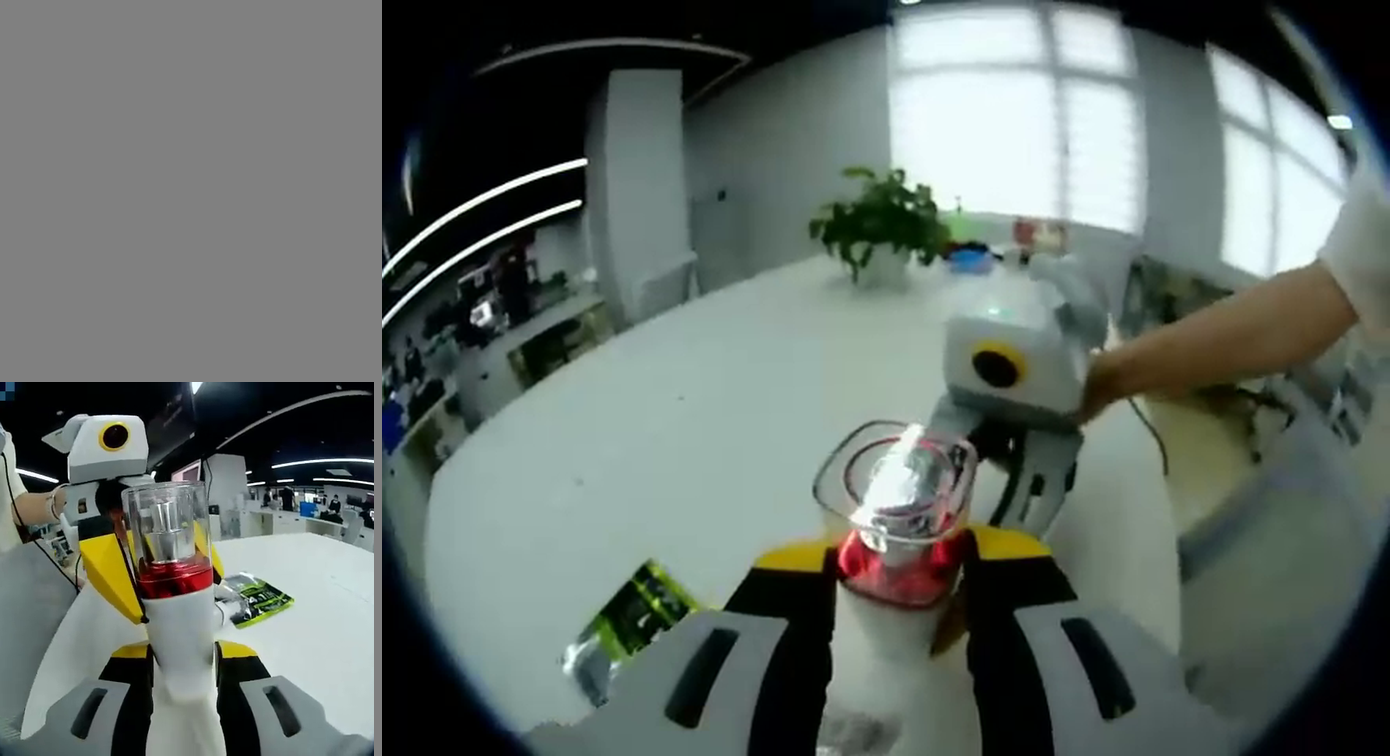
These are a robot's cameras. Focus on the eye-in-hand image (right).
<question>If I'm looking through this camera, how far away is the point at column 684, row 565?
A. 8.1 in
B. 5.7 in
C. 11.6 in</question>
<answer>A</answer>
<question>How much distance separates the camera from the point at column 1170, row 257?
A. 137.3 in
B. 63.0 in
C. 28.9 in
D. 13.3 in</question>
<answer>B</answer>
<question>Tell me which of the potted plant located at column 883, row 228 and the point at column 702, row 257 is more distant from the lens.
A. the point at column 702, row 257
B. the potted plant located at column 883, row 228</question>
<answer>A</answer>
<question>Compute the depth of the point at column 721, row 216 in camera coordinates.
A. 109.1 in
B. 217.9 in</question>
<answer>A</answer>
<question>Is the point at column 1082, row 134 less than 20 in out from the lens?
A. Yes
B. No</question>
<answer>B</answer>
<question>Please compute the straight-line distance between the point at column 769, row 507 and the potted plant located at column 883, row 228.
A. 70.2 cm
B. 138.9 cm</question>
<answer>A</answer>
